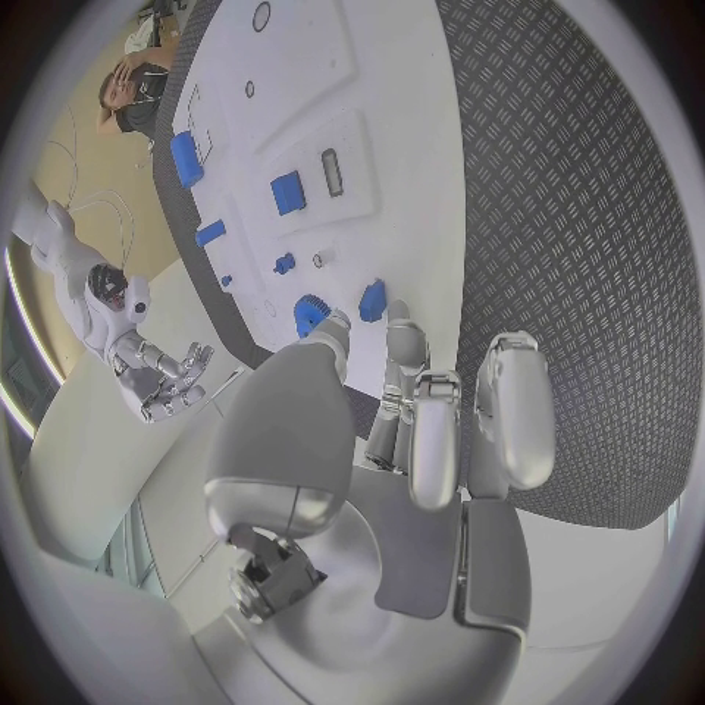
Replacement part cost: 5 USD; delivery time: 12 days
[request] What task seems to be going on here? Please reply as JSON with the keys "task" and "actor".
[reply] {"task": "handling blue parts on a white board, possibly to fit them into matching holes", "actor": "robot with two hands"}
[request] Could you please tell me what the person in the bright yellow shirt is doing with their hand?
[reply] The person's shirt is actually dark, and their hand is raised to their head.
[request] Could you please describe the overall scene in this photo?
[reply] A silvery robotic hand is in the foreground, reaching toward a white board with several blue parts and some holes or recesses in it. Another robotic hand is on the left, and a person in a dark shirt is in the background with a hand raised to their head. A dark, textured surface surrounds part of the board.
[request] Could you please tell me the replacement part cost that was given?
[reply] 5 USD
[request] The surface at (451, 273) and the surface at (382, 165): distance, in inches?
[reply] 2.6 inches.
